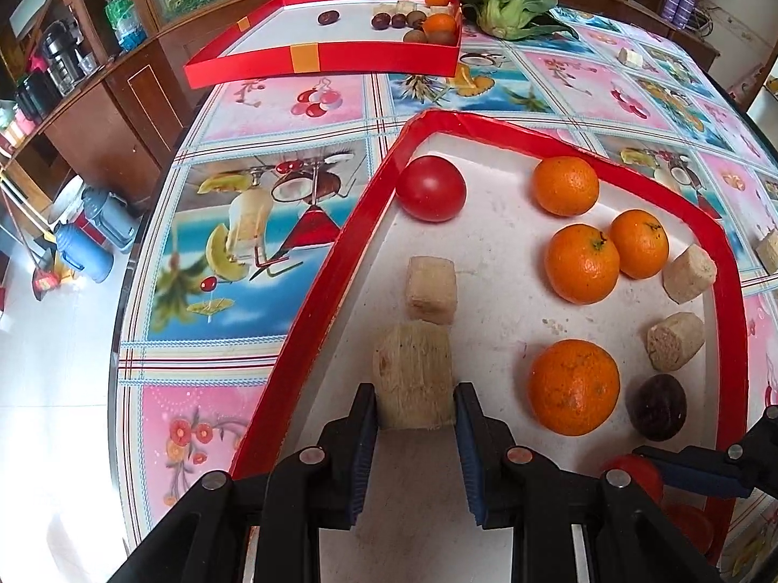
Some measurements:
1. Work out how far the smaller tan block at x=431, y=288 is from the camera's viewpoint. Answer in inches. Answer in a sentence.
The estimated depth of the smaller tan block at x=431, y=288 from the camera is 5in.
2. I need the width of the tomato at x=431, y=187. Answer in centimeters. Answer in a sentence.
Edge to edge, the tomato at x=431, y=187 spans 3cm.
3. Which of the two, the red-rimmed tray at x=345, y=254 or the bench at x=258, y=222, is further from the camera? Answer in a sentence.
Of the red-rimmed tray at x=345, y=254 and the bench at x=258, y=222, the one with the larger depth is the bench.
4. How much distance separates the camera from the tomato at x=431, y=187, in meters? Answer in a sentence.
Along the camera's viewing axis, the tomato at x=431, y=187 is 0.14m out.
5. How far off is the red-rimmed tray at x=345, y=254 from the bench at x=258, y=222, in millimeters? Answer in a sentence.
As the crow flies, the bench at x=258, y=222 to the red-rimmed tray at x=345, y=254 is 72mm.
